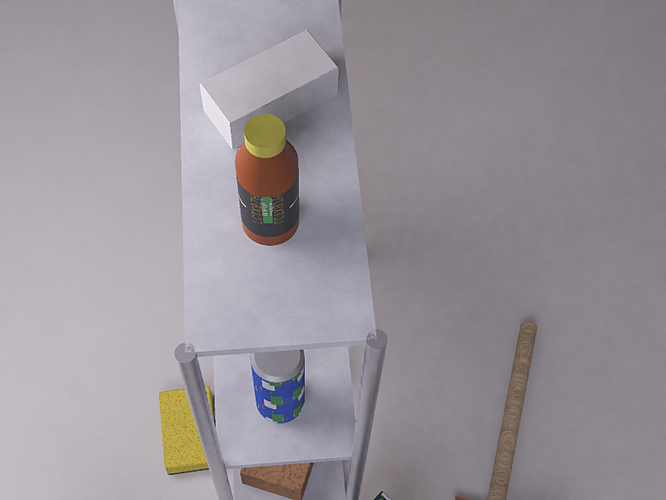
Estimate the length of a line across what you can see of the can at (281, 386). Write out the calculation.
True size ≈ 5.0 cm
Opposite edges: (254, 388), (304, 385)
Size in the image = √((304 - 254)² + (388 - 385)²) = 50 px
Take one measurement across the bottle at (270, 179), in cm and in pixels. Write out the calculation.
True size ≈ 4.7 cm
Opposite edges: (236, 179), (298, 179)
Size in the image = 298 - 236 = 62 px
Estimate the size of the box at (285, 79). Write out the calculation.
True size ≈ 11.6 cm
Opposite edges: (210, 119), (329, 56)
Size in the image = √((329 - 210)² + (119 - 56)²) = 135 px
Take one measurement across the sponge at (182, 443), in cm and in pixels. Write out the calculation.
True size ≈ 11.4 cm
Opposite edges: (175, 390), (187, 472)
Size in the image = √((187 - 175)² + (472 - 390)²) = 83 px
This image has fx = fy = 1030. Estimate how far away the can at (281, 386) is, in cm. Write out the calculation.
Depth = focal length × true size / size in the image = 1030 × 5.0 / 50 = 103.0 cm
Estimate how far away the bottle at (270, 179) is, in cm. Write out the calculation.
Depth = focal length × true size / size in the image = 1030 × 4.7 / 62 = 78.1 cm
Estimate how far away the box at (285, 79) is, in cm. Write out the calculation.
Depth = focal length × true size / size in the image = 1030 × 11.6 / 135 = 88.5 cm
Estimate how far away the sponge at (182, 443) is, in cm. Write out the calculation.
Depth = focal length × true size / size in the image = 1030 × 11.4 / 83 = 141.5 cm
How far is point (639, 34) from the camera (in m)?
1.794
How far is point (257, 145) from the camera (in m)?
0.737
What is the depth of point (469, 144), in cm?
167.9
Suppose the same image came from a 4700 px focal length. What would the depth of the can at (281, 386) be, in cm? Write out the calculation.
Depth = focal length × true size / size in the image = 4700 × 5.0 / 50 = 470.0 cm
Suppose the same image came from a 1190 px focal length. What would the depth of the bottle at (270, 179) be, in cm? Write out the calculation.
Depth = focal length × true size / size in the image = 1190 × 4.7 / 62 = 90.2 cm
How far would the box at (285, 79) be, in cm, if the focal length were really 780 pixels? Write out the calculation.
Depth = focal length × true size / size in the image = 780 × 11.6 / 135 = 67.0 cm
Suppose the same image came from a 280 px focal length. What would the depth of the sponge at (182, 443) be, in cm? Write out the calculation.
Depth = focal length × true size / size in the image = 280 × 11.4 / 83 = 38.5 cm
